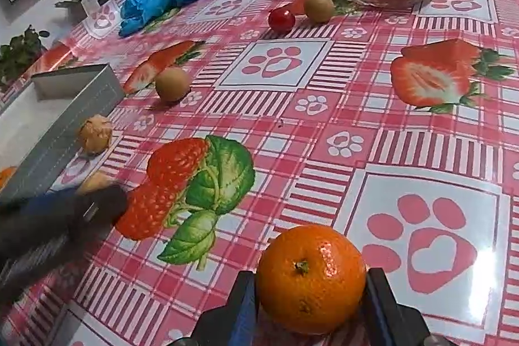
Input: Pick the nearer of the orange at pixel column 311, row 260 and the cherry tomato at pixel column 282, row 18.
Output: orange
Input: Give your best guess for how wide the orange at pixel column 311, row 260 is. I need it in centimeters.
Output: 3.5
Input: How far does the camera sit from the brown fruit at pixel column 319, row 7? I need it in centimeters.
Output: 25.9
